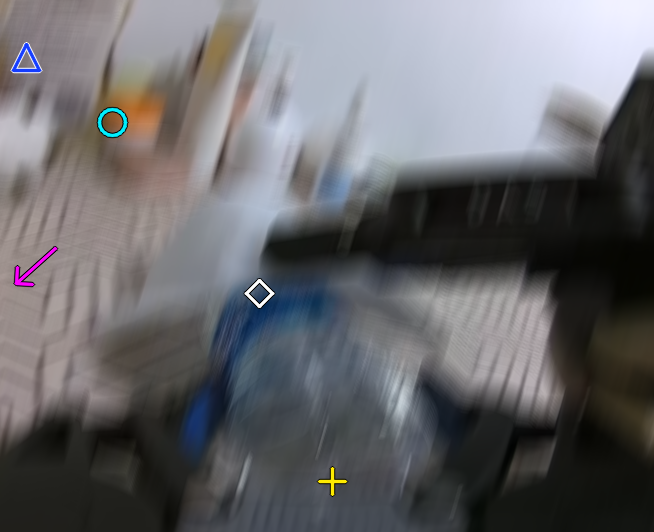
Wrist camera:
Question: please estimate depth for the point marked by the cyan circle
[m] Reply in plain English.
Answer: Maybe 0.351 m.

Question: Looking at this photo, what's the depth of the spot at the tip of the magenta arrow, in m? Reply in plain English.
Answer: Close to 0.175 m.

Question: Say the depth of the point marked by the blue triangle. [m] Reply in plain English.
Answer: I'd estimate 0.272 m.

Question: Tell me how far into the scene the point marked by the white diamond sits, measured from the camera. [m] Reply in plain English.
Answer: About 0.146 m from the camera.

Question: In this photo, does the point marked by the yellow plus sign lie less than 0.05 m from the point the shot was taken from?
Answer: no

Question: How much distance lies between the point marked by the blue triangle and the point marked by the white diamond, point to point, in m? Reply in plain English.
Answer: About 0.362 m.

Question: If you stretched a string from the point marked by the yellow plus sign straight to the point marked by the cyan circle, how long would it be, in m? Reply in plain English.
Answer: My estimate is 0.392 m.

